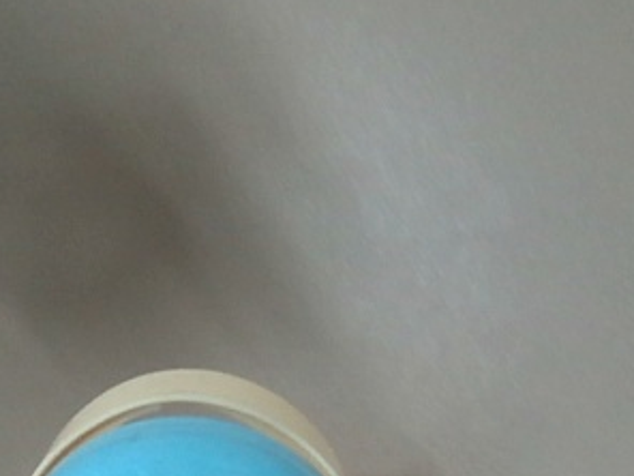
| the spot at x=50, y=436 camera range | 27.9cm |
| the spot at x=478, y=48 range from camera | 27.2cm |
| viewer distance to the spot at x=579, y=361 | 29.1cm |
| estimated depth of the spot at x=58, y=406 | 27.8cm |
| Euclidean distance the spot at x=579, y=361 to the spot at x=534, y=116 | 8.5cm |
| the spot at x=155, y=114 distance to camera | 26.6cm |
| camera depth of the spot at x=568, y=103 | 27.7cm |
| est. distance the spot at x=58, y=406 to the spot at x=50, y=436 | 1.1cm |
